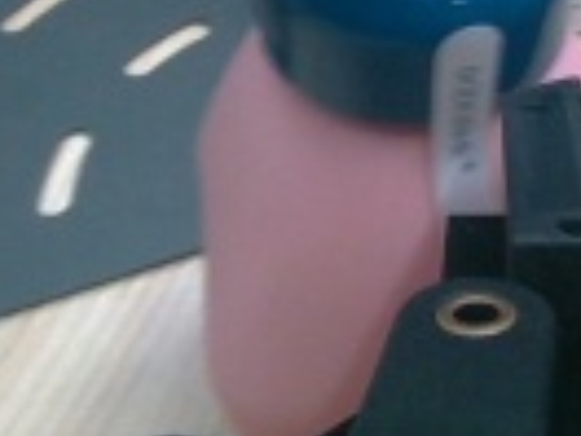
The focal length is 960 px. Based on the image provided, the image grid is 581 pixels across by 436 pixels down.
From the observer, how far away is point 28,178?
0.254 m

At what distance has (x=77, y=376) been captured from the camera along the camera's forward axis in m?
0.224

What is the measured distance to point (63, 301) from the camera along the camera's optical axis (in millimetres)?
234

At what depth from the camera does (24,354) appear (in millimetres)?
229

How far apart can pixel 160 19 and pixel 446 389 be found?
22.7 cm

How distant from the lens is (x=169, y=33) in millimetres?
275

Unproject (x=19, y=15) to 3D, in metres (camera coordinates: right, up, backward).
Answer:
(-0.074, 0.058, -0.287)

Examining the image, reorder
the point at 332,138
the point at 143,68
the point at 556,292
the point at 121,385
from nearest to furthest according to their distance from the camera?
the point at 556,292 → the point at 332,138 → the point at 121,385 → the point at 143,68

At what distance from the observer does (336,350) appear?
115mm

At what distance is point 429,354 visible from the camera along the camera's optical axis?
0.070 meters

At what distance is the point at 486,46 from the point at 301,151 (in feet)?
0.096

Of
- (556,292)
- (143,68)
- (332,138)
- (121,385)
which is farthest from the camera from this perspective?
(143,68)

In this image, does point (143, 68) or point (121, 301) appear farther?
point (143, 68)

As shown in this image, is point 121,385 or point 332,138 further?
point 121,385

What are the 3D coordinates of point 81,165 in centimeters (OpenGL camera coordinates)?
(-5.0, 1.4, -25.4)

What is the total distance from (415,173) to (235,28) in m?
0.186

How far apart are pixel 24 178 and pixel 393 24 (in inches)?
6.80

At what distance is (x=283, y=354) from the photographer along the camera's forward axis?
0.123 metres

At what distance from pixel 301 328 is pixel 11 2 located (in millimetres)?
203

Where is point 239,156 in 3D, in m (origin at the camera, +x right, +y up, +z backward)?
(-0.006, 0.008, -0.131)

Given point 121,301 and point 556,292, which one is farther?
point 121,301

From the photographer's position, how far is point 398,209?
0.322ft
